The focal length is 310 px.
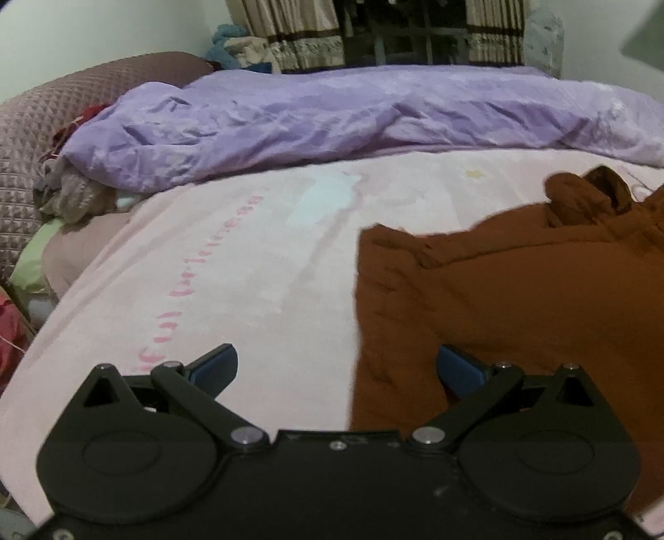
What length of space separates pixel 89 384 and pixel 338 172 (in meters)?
0.45

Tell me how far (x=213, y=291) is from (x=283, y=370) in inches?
5.11

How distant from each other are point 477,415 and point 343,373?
0.15 meters

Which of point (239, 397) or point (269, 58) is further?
point (269, 58)

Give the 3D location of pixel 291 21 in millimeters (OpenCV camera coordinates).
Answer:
(-346, -1819, 1727)

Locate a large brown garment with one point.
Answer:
(519, 299)

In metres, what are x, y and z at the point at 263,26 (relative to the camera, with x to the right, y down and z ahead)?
(-0.579, -1.854, 1.786)

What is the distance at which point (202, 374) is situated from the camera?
10.5cm

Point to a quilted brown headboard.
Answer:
(54, 125)

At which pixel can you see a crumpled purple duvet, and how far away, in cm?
(332, 125), 52.4 cm

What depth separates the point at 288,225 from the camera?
37.3 centimetres

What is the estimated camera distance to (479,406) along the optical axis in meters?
0.07

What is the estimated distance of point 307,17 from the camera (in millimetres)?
1722

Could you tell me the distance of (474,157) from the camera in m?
0.45

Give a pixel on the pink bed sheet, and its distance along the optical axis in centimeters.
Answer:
(249, 283), 30.2 centimeters

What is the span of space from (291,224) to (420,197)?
6.53 inches

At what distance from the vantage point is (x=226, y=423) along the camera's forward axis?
0.205 ft

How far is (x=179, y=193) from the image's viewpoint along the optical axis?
527 millimetres

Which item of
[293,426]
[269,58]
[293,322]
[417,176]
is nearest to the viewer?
[293,426]

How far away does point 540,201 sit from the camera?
0.34 metres

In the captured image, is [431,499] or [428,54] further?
[428,54]
